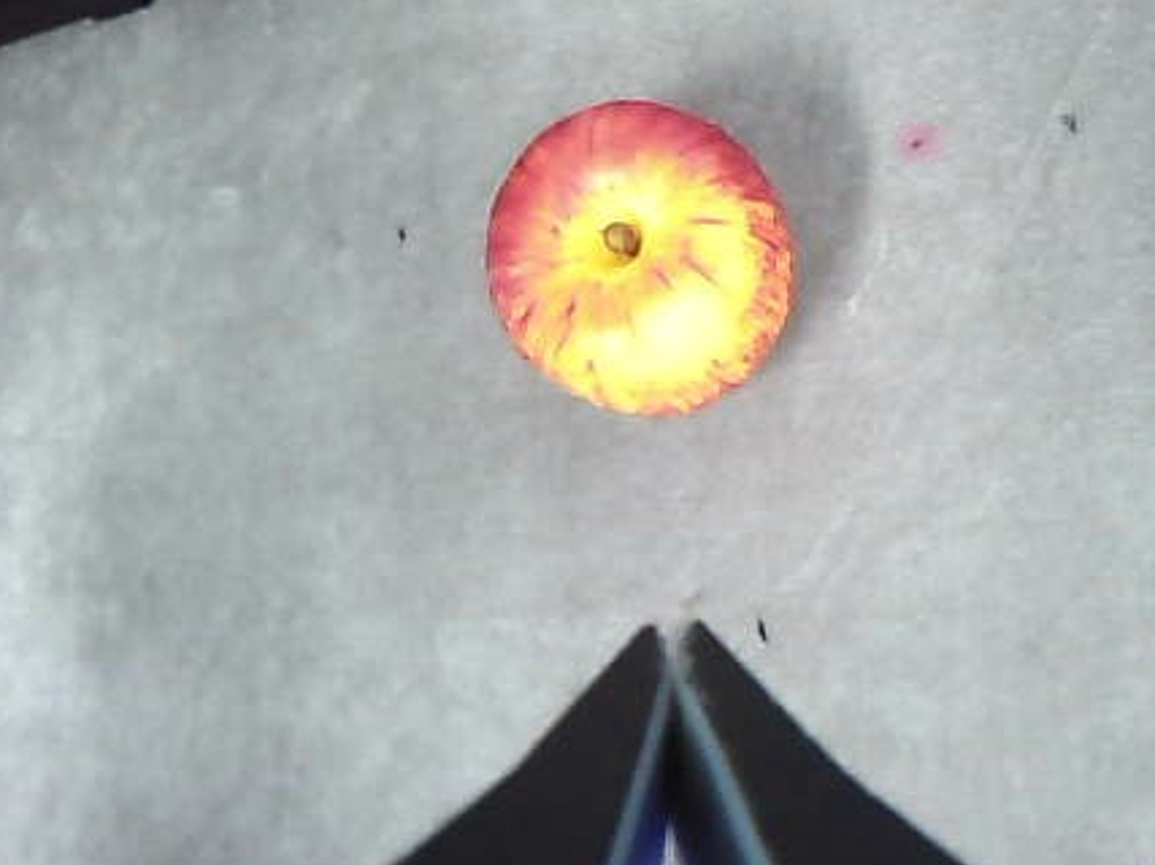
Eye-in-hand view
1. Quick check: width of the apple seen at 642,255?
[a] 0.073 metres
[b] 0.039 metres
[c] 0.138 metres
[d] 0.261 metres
[a] 0.073 metres
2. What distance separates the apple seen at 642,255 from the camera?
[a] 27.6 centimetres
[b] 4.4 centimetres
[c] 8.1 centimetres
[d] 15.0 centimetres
[a] 27.6 centimetres
